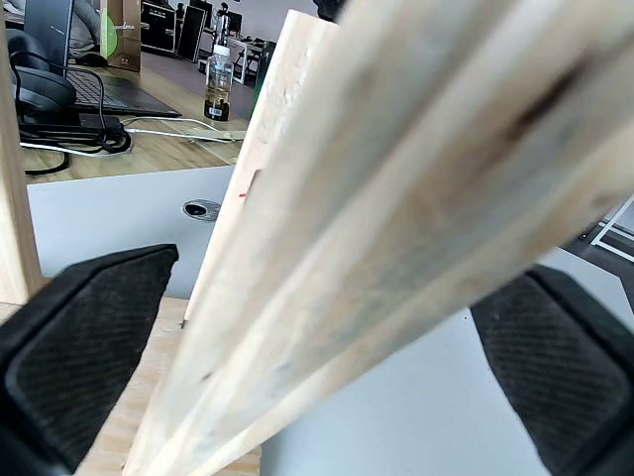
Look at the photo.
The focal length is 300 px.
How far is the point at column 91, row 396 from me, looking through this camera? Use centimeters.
6.1 cm
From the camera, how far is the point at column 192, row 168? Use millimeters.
565 mm
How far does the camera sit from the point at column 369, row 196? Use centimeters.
5.8 cm
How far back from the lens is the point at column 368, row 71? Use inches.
2.0 in
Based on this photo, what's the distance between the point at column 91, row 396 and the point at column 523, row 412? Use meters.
0.091 m
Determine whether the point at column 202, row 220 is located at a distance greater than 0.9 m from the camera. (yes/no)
No
